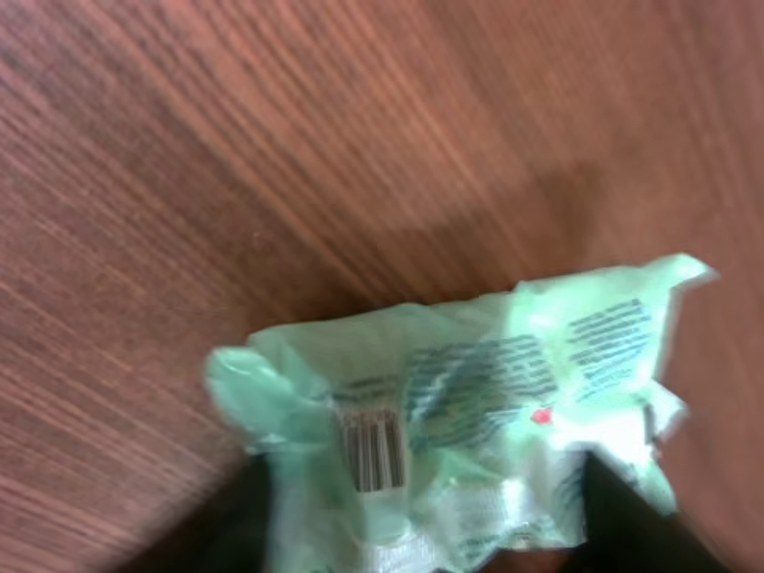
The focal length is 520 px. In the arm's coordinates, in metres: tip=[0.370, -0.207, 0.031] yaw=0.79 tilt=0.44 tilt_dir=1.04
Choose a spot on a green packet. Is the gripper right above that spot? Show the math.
Green packet: at (422, 413)
Spot straight below the gripper: (413, 453)
Error right in the picture ≈ 0.004 m
Error up in the picture ≈ 0.005 m
Picture right, in the arm's axes = (cos(yaw), sin(yaw)) = (cos(0.79), sin(0.79)) = (0.704, 0.710)
Picture up, in the arm's axes = (-sin(yaw), cos(yaw)) = (-0.710, 0.704)
Move = error right * picture right + error up * picture up = 0.004 * (0.704, 0.710) + 0.005 * (-0.710, 0.704) = (-0.001, 0.006) m
Goal = tip + move = (0.370, -0.207) + (-0.001, 0.006) = (0.369, -0.201) m
Distance to move = sqrt((-0.001)^2 + 0.006^2) = 0.006 m
Lined up (within 0.02 m)? 0.006 < 0.02, so yes
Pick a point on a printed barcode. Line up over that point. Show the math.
Printed barcode: at (370, 427)
Spot straight below the gripper: (413, 453)
Error right in the picture ≈ -0.007 m
Error up in the picture ≈ 0.004 m
Picture right, in the arm's axes = (cos(yaw), sin(yaw)) = (cos(0.79), sin(0.79)) = (0.704, 0.710)
Picture up, in the arm's axes = (-sin(yaw), cos(yaw)) = (-0.710, 0.704)
Move = error right * picture right + error up * picture up = -0.007 * (0.704, 0.710) + 0.004 * (-0.710, 0.704) = (-0.008, -0.002) m
Goal = tip + move = (0.370, -0.207) + (-0.008, -0.002) = (0.362, -0.209) m
Distance to move = sqrt((-0.008)^2 + (-0.002)^2) = 0.008 m
Already lined up (within 0.02 m)? 0.008 < 0.02, so yes
